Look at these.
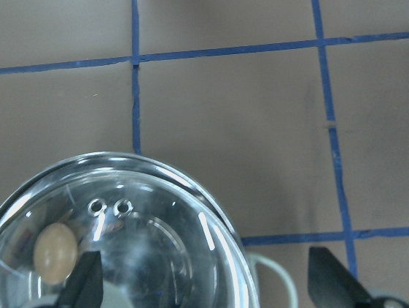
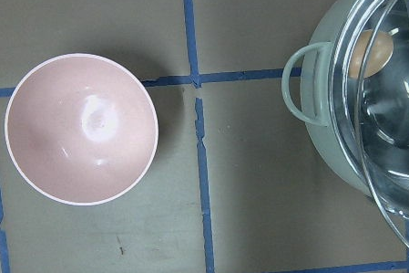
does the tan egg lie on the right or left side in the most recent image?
right
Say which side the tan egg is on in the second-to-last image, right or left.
left
